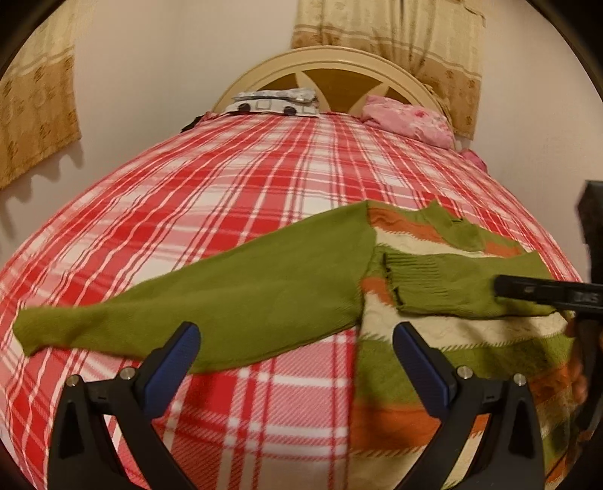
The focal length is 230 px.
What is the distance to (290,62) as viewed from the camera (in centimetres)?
115.9

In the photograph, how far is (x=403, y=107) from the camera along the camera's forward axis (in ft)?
3.476

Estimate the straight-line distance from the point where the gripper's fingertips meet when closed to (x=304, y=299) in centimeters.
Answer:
5.6

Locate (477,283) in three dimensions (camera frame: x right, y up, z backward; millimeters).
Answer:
(210, -30, -201)

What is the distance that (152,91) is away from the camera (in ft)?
3.832

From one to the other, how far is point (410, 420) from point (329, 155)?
21.60 inches

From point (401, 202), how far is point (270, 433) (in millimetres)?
375

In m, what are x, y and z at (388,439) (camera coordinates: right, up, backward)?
(0.059, -0.113, -0.100)

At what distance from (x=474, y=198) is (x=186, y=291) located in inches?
25.63

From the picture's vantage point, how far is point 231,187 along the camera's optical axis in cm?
35.4

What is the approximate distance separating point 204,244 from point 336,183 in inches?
9.88

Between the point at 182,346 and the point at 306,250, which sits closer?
the point at 182,346

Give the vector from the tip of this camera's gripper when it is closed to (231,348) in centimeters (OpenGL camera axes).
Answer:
(-4.4, -2.9, -1.8)

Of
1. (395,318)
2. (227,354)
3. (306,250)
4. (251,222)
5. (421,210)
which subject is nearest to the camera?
(227,354)

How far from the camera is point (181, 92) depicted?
1330 millimetres

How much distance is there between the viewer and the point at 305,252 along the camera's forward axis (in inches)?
9.25

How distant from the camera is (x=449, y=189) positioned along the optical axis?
46.0 cm

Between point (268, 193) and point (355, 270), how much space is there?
0.635ft

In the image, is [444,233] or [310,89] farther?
[310,89]

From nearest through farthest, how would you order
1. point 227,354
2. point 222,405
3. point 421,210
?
point 222,405 < point 227,354 < point 421,210

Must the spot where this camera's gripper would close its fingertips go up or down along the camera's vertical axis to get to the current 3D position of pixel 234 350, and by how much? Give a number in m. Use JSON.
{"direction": "down", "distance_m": 0.031}

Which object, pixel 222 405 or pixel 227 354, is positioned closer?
pixel 222 405

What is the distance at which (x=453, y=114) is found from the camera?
1182 mm

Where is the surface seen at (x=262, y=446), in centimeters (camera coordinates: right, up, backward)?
(-1.9, -11.5, -10.4)

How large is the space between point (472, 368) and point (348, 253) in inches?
6.65

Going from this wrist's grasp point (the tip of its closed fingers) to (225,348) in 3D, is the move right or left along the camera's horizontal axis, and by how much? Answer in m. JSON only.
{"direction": "left", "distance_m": 0.048}

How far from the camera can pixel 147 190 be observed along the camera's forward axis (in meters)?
0.348
